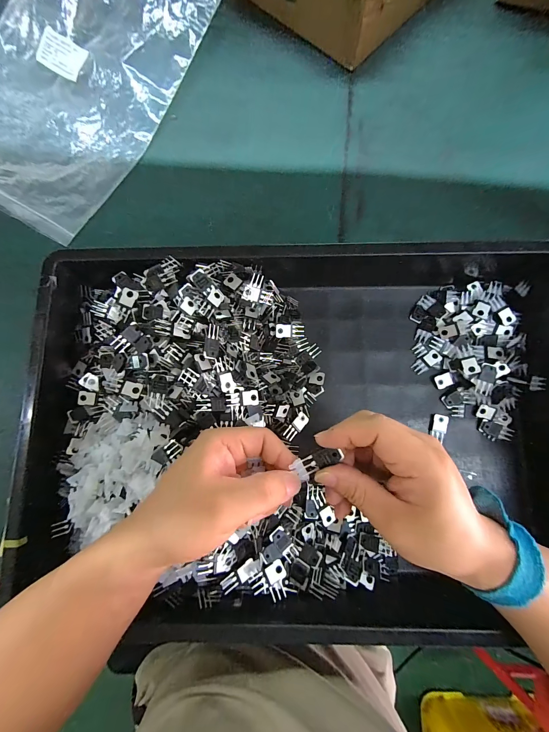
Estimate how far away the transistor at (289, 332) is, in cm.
34.1
